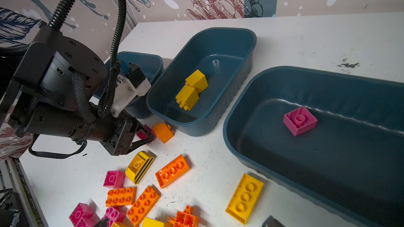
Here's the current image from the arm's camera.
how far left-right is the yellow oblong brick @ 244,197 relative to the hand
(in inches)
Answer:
right: 3.4 in
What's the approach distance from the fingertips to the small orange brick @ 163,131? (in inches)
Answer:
9.4 in
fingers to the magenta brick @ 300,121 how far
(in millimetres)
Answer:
254 mm
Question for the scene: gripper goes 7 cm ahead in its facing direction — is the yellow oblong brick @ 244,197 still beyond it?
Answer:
yes
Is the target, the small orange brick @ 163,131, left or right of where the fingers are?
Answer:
left
